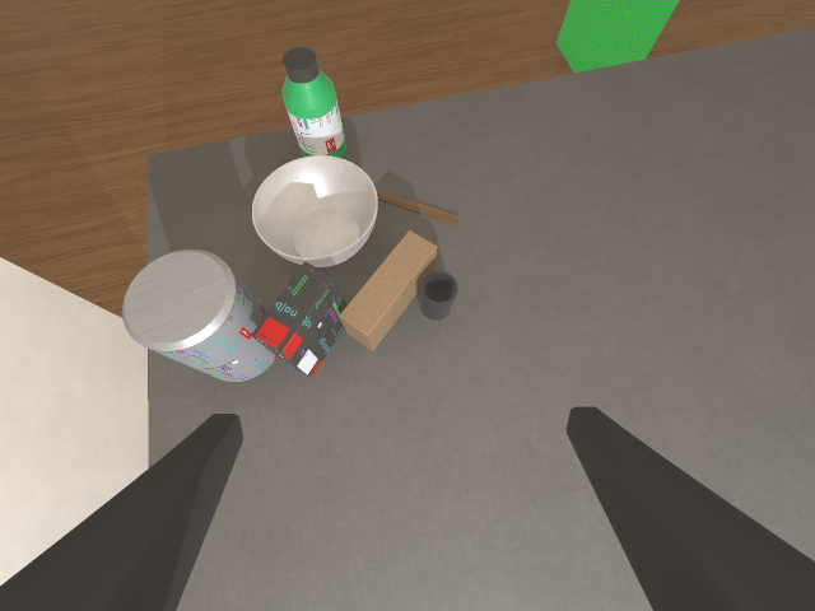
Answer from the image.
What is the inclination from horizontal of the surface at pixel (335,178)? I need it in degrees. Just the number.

68

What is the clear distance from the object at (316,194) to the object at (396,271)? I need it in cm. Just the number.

2.6

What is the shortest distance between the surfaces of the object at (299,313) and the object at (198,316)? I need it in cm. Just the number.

1.0

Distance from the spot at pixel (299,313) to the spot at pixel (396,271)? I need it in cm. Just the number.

9.3

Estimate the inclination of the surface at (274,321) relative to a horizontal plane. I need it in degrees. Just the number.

0

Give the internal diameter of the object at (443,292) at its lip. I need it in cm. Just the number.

2.7

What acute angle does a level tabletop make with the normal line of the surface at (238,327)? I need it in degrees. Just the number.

0

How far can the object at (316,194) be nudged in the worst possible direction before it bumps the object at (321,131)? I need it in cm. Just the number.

3.9

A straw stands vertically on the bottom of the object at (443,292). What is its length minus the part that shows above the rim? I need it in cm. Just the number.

3.2

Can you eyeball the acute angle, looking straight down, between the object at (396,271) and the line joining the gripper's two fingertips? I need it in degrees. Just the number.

53

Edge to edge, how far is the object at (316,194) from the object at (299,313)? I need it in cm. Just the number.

1.8

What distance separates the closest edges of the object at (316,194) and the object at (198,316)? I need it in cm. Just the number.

3.9

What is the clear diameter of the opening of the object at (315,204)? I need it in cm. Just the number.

10.9

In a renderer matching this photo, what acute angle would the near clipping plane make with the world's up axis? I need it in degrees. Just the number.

68

